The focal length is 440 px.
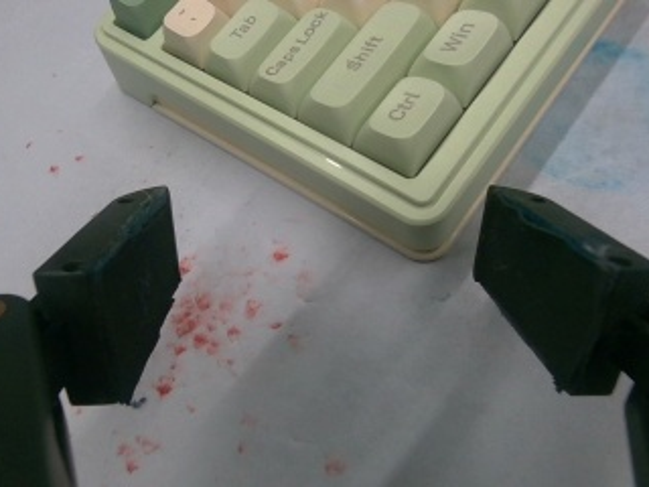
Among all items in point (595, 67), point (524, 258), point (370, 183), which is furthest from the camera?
point (595, 67)

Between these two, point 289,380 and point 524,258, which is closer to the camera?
point 524,258

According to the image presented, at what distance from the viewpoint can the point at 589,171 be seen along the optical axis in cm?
11.8

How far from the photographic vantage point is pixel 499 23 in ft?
0.356

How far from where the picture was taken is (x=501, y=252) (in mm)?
94

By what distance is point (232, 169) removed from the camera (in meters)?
0.149

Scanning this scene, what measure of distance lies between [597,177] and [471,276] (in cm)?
4.2

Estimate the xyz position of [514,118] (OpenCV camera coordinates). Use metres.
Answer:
(0.046, -0.030, 0.108)

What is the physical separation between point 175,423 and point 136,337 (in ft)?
0.158

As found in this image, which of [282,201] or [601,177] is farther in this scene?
[282,201]

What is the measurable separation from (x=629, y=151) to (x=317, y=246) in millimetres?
86

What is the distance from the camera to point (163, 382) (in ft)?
0.406

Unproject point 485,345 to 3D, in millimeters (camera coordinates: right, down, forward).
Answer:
(39, 25, 107)

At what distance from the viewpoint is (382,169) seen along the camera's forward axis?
4.24 inches

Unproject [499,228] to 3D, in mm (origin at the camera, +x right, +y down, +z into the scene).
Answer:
(37, -3, 94)

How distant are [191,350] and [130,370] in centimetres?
4.7

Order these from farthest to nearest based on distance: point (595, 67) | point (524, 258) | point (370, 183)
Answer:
point (595, 67)
point (370, 183)
point (524, 258)

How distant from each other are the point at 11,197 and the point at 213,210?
0.095 meters

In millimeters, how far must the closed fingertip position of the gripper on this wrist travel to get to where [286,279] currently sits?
27

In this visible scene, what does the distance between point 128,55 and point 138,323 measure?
10.3 centimetres

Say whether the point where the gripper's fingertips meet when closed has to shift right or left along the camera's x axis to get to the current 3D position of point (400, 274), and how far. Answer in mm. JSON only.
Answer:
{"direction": "right", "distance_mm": 21}

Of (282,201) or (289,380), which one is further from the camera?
(282,201)

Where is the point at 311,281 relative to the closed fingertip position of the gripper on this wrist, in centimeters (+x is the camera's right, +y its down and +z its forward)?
(-0.4, 1.5, 1.8)

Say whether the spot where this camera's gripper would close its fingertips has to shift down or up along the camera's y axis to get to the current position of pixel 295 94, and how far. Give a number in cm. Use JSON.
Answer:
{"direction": "up", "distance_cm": 3.5}

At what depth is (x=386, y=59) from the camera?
11.1 cm

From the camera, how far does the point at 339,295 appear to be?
122 millimetres

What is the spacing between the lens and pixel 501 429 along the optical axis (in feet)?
0.326
